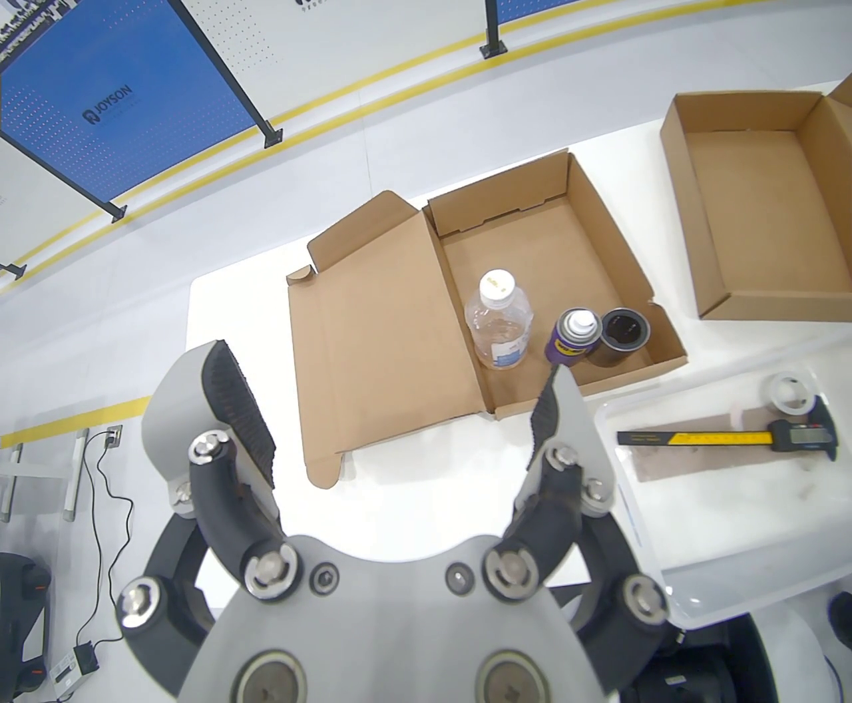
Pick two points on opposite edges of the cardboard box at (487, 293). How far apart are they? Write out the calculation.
Real size: about 49.0 cm
Opposite edges: (294, 360), (628, 246)
Apparent size = sqrt((628 - 294)^2 + (360 - 246)^2) = 353 px
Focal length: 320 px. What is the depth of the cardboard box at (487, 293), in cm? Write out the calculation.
Distance = focal length * real size / apparent size = 320 * 49.0 / 353 = 44.4 cm
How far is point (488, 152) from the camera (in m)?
1.552
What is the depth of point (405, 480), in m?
0.429
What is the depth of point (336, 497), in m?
0.447
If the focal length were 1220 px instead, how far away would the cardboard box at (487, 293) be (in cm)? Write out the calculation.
Distance = focal length * real size / apparent size = 1220 * 49.0 / 353 = 169.3 cm
